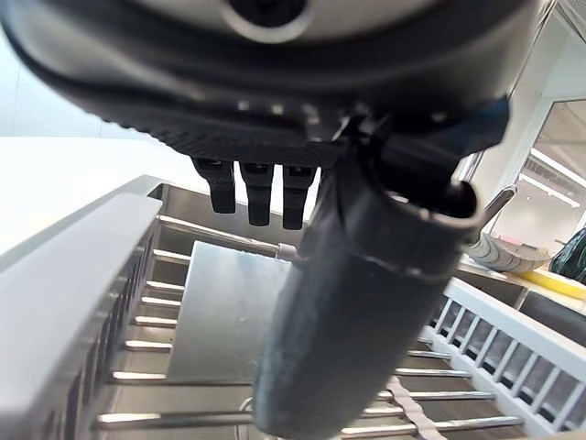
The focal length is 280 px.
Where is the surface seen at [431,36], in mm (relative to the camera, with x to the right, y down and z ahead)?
(18, -28, 40)

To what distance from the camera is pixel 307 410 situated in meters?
0.07

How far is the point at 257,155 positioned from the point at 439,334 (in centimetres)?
33.1

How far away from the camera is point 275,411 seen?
7.8 centimetres

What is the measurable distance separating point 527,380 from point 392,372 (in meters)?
0.27

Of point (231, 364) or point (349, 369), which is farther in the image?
point (231, 364)

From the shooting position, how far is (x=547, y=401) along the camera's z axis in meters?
0.23

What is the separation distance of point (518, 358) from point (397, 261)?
0.960ft

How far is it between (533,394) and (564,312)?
1.304 feet

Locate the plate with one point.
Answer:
[224,316]

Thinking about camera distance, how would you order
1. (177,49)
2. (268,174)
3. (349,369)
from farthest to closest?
(268,174), (349,369), (177,49)

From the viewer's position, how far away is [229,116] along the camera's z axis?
0.05 meters

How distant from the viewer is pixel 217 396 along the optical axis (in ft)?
0.51

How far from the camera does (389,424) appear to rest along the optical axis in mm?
197

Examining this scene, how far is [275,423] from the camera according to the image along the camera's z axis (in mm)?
80

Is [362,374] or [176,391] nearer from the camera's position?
[362,374]

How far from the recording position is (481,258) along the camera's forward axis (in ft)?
2.11

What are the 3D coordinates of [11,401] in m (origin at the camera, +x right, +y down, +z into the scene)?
(-0.072, 0.042, 0.066)
